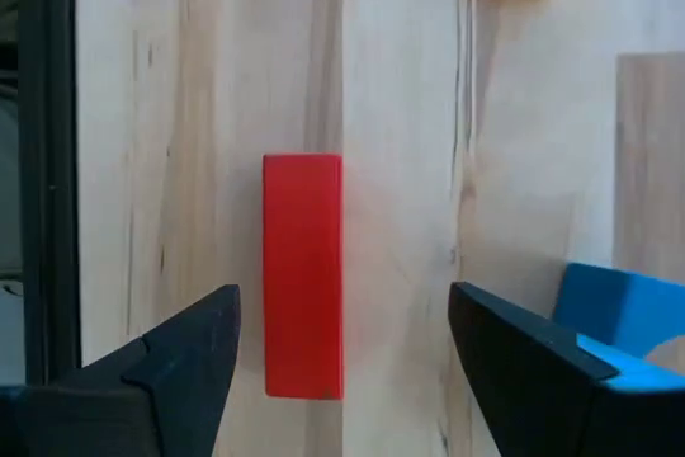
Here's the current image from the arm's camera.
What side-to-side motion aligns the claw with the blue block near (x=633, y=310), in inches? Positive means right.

2.9

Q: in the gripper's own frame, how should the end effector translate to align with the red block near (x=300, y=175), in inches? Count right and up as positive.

-0.5, 1.0

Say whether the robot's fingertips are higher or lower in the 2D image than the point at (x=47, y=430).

higher

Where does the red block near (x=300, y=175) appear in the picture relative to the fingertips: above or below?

above

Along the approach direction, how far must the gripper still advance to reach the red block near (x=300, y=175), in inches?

1.2

